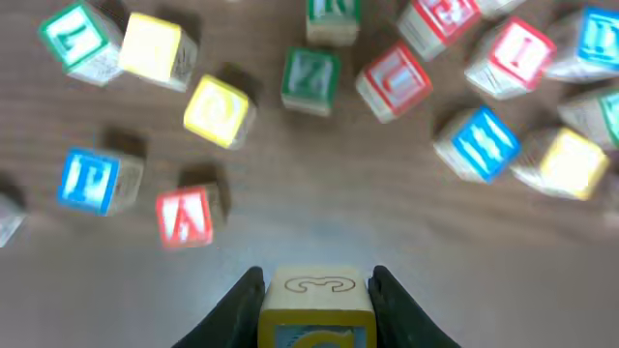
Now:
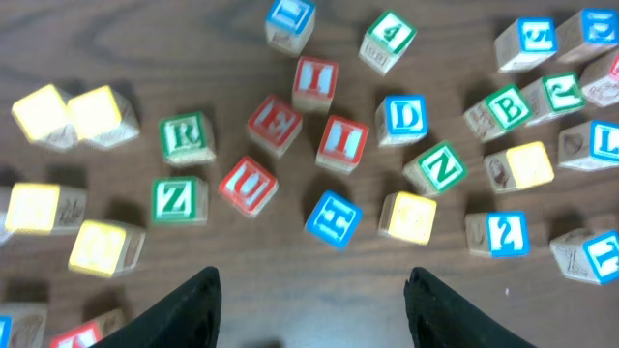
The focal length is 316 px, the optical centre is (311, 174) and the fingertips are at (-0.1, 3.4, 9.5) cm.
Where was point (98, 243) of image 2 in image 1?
[217, 105]
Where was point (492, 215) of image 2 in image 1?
out of view
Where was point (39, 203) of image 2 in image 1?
[157, 42]
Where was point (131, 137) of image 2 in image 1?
out of view
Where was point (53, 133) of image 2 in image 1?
out of view
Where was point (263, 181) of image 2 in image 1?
[418, 78]
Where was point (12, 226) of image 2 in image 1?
[123, 64]
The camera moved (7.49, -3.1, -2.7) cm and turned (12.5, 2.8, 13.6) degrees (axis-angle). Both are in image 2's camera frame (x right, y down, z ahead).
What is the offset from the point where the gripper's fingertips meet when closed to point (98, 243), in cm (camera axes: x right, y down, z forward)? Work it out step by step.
Match in image 1: (217, 105)
Lens distortion: small
With the camera's turn undone = (217, 105) rotated by (-12.5, -2.8, -13.6) degrees = (196, 200)
Disparity in x = 196 - 98 = 98 px
Pixels from centre = 196 - 311 = -115 px
Depth = (focal length * move right - pixels from centre * move ahead) / disparity = (316 * 7.49 - (-115) * (-2.7)) / 98 = (2366.84 - 310.5) / 98 = 2056.34 / 98 = 21.0 cm
Right of the camera ~ -14.4 cm
Down from the camera ~ 4.6 cm
Offset = (right, down, depth) - fingertips = (-14.4, 4.6, 21.0) - (-0.1, 3.4, 9.5) = (-14.3, 1.2, 11.5) cm
Between the fingers? no
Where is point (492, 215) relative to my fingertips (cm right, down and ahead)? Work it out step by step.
Match in image 1: out of view, so can't triangulate
Depth by eye ~ 22.3 cm
Right of the camera = (x - centre x) * depth / focal length = (492 - 311) * 22.3 / 316 = 12.8 cm
Down from the camera = (y - centre y) * depth / focal length = (215 - 174) * 22.3 / 316 = 2.9 cm
Offset = (right, down, depth) - fingertips = (12.8, 2.9, 22.3) - (-0.1, 3.4, 9.5) = (12.9, -0.5, 12.8) cm
Between the fingers? no
